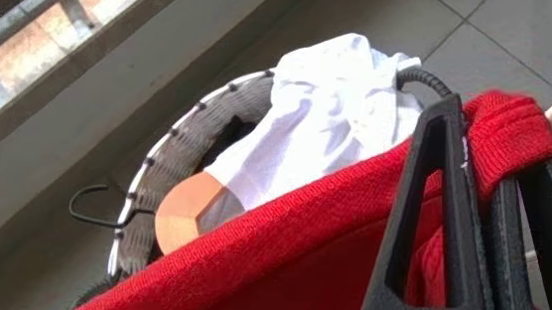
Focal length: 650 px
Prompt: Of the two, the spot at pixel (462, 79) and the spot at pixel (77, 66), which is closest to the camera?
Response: The spot at pixel (77, 66)

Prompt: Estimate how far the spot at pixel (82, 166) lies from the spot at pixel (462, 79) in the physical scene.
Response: 607 millimeters

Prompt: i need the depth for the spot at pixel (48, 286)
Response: 1060 millimeters

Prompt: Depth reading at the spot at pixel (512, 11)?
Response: 1060 millimeters

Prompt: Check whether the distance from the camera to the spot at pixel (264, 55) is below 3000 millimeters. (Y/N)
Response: Y

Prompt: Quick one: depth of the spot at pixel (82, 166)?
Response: 1058 millimeters

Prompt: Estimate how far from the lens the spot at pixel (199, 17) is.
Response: 985 millimeters

